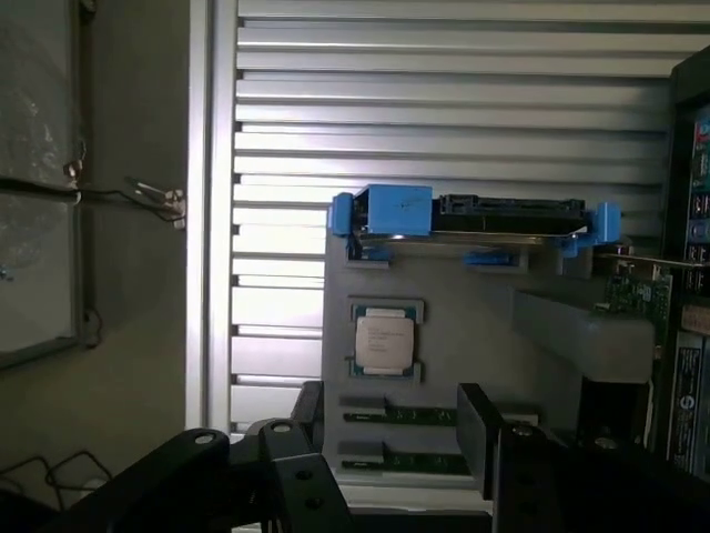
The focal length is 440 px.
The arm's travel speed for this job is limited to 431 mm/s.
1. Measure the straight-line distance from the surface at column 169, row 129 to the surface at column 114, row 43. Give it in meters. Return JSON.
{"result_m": 0.272}
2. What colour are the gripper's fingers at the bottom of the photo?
Black
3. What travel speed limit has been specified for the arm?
431 mm/s
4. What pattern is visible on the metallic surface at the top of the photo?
The surface has parallel horizontal ridges and grooves.
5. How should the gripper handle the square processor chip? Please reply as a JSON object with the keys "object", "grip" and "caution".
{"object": "processor chip", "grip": "hold it gently by opposite edges", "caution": "avoid touching the contacts on the underside and do not apply excessive force"}
